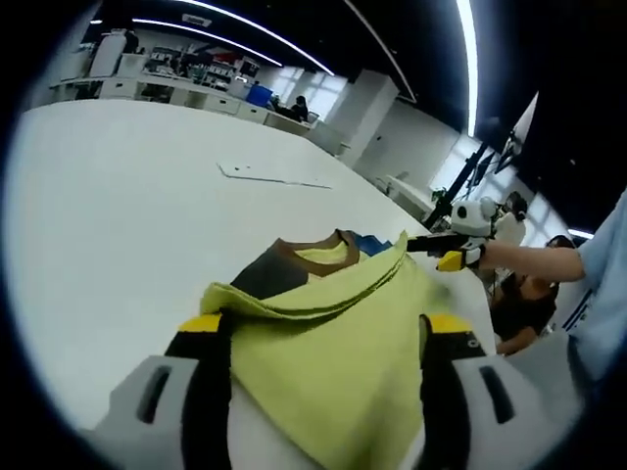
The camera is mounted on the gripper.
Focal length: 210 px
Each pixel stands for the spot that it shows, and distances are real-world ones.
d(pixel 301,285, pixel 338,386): 0.10 m
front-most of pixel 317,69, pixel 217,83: Pixel 217,83
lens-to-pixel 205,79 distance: 3.71 m
